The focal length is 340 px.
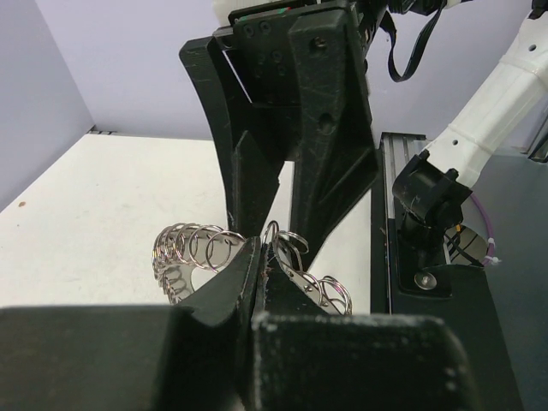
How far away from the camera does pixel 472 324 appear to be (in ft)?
1.41

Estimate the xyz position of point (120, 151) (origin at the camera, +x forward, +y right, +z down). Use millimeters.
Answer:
(777, -353, -135)

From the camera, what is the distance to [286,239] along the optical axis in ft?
0.56

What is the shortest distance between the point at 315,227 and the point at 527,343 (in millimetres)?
410

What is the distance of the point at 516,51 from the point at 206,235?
1.268 ft

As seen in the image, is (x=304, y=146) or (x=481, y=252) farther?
(x=481, y=252)

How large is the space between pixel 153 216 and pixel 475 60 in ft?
2.16

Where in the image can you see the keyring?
(193, 248)

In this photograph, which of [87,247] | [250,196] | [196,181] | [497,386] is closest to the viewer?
[250,196]

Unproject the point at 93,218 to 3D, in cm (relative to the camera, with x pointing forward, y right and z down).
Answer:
(62.1, -33.1, 1.7)

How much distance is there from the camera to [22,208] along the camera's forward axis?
65.3 cm

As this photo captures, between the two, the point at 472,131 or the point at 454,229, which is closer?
the point at 472,131

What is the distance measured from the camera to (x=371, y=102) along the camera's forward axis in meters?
0.71

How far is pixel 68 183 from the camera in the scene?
2.307 feet

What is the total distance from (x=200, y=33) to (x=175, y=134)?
270mm

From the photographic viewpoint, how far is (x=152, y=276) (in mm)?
518

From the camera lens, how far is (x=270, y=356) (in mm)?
31

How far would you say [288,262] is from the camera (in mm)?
165
